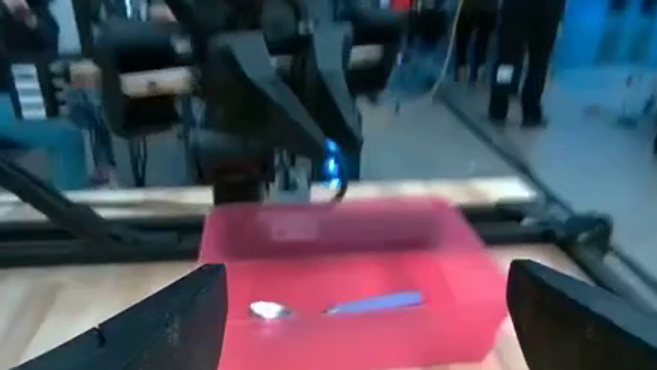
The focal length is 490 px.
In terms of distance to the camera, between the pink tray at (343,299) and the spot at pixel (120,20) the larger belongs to the pink tray at (343,299).
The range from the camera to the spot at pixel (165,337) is 7.6 cm.
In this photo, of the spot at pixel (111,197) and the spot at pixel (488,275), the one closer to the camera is the spot at pixel (488,275).
